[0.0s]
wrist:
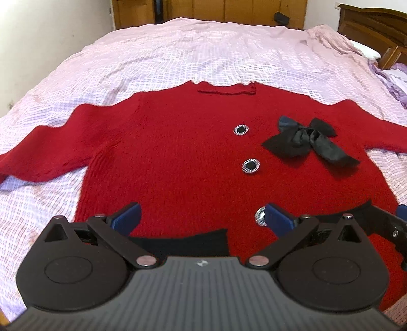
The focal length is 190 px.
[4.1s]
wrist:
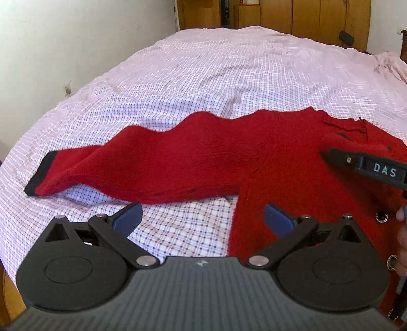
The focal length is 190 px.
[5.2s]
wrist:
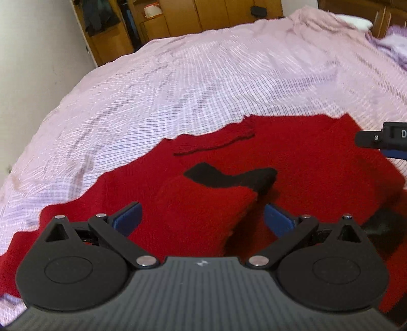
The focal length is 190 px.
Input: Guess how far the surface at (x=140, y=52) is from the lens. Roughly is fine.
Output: ~1078 millimetres.
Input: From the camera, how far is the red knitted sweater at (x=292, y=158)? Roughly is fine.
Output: ~234 millimetres.
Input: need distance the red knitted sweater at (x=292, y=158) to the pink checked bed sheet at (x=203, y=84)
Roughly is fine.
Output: ~310 millimetres.
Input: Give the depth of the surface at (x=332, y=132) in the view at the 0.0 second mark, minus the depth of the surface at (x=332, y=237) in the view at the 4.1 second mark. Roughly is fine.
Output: 211 millimetres.
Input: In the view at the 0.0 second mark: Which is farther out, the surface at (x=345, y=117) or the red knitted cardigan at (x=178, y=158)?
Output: The surface at (x=345, y=117).
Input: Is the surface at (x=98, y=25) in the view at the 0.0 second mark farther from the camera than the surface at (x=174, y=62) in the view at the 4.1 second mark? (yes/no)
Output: Yes.
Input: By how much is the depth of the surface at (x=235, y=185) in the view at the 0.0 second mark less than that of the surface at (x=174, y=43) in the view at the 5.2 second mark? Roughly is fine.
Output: 770 millimetres.
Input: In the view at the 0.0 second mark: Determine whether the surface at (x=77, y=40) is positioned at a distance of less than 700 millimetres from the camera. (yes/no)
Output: No.
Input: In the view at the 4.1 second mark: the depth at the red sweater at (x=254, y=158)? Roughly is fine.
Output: ~272 millimetres.
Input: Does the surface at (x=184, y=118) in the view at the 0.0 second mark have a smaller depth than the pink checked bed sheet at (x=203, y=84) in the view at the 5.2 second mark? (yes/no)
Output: Yes.
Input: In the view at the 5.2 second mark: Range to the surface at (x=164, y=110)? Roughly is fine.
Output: ~401 millimetres.
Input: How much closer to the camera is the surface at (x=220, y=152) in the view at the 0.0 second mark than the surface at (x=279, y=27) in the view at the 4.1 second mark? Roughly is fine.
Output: 1702 millimetres.
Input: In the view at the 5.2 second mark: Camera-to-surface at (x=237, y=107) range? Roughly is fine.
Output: ~344 millimetres.
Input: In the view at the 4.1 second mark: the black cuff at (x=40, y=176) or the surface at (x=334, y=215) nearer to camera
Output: The surface at (x=334, y=215).
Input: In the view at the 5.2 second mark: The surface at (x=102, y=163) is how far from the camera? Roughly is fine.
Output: ~331 millimetres.
